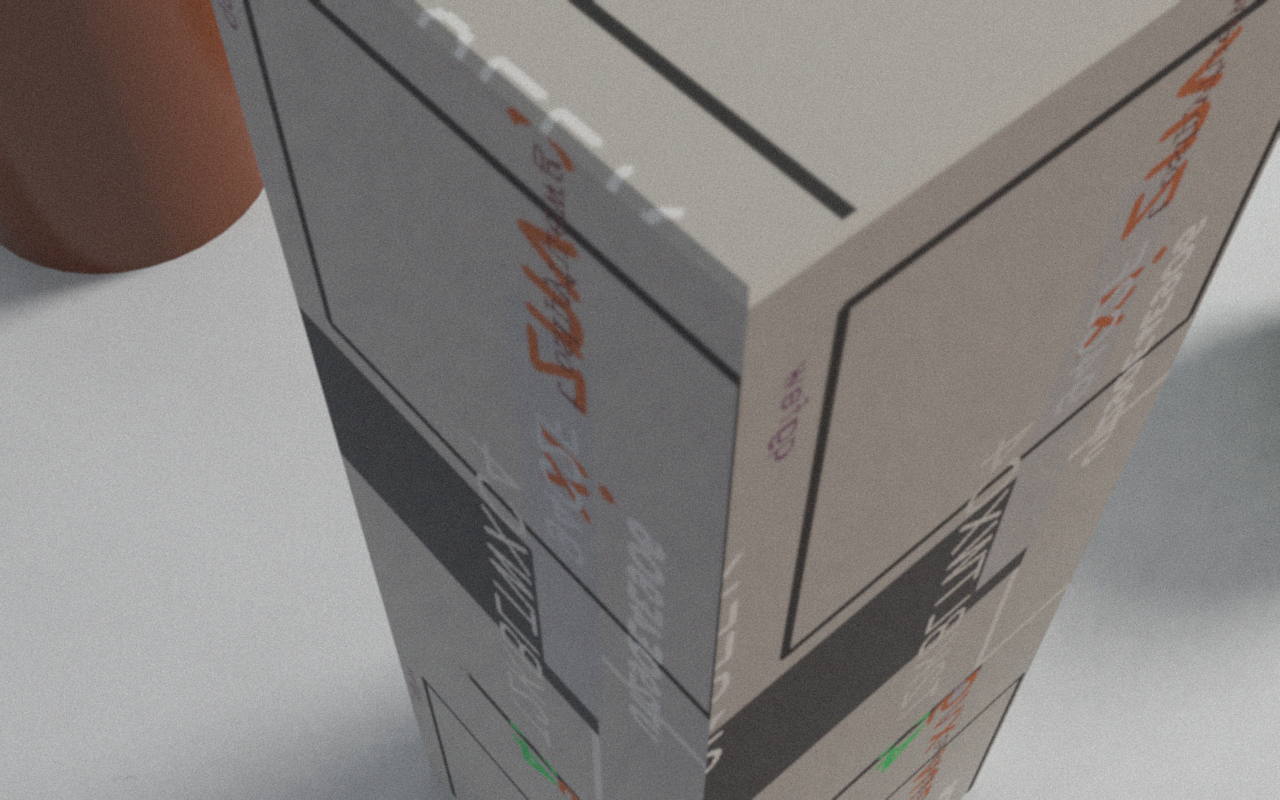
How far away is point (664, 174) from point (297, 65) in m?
0.047

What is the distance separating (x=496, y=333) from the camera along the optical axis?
13.1cm

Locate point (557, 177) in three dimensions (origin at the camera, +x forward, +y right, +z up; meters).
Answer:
(0.105, -0.005, 0.015)

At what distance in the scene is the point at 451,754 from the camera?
263 mm

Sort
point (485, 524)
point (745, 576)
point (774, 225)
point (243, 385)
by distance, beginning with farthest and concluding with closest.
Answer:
point (243, 385)
point (485, 524)
point (745, 576)
point (774, 225)

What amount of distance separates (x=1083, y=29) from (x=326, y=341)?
96 millimetres

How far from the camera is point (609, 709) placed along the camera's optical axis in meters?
0.170

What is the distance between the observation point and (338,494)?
322 mm

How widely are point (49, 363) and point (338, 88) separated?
237 mm

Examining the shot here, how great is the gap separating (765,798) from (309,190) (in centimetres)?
8.5

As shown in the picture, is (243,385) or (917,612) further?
(243,385)

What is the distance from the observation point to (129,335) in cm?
34.5

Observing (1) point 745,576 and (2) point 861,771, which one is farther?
(2) point 861,771

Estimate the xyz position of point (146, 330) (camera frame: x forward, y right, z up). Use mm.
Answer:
(346, -108, 15)

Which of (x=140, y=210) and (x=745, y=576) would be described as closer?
(x=745, y=576)

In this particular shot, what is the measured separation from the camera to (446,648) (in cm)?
21.8

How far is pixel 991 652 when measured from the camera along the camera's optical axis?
216 millimetres

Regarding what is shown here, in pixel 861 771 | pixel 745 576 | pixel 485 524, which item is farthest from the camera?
pixel 861 771

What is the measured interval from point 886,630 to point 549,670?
39 mm

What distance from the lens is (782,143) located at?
0.332 feet

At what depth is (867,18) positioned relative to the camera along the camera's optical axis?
108 millimetres

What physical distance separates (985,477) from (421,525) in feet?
0.228

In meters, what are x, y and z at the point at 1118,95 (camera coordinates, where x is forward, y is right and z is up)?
(0.114, 0.034, 0.022)
